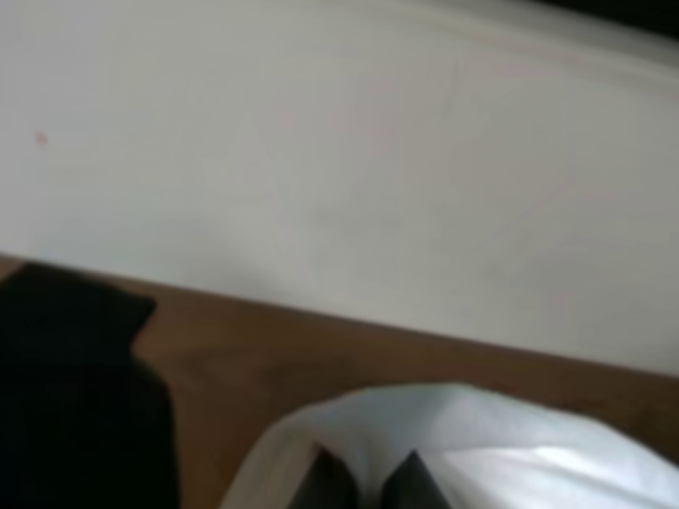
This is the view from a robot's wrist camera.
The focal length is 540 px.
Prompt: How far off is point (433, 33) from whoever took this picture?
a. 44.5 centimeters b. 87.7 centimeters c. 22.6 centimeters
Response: a. 44.5 centimeters

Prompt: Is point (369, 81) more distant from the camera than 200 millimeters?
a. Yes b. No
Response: a. Yes

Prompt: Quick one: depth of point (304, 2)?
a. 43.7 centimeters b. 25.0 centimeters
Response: a. 43.7 centimeters

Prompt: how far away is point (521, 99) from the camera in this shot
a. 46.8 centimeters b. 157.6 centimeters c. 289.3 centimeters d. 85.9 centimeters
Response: a. 46.8 centimeters

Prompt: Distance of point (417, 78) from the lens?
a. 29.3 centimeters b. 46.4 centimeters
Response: b. 46.4 centimeters

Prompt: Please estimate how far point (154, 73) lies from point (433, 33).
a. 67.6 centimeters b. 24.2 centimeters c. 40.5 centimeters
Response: b. 24.2 centimeters

